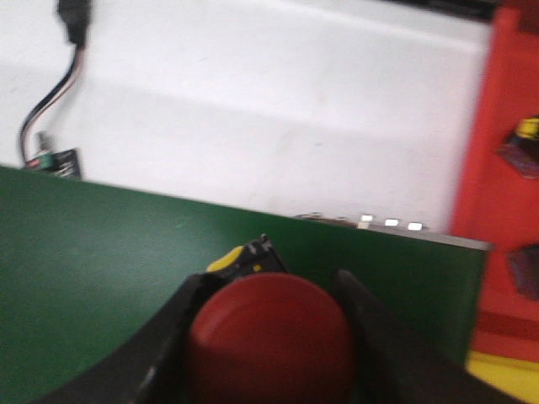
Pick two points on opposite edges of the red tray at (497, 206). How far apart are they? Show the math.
Real size ≈ 22.5 cm
Opposite edges: (494, 18), (494, 353)
Size in pixels = 353 − 18 = 335 px
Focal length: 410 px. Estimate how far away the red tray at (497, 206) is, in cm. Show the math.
Distance from the camera = focal length × real size / size in pixels = 410 × 22.5 / 335 = 27.5 cm
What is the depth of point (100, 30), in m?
0.311
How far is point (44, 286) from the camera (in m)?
0.226
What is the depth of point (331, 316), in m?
0.086
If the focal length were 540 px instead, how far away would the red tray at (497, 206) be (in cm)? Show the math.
Distance from the camera = focal length × real size / size in pixels = 540 × 22.5 / 335 = 36.3 cm
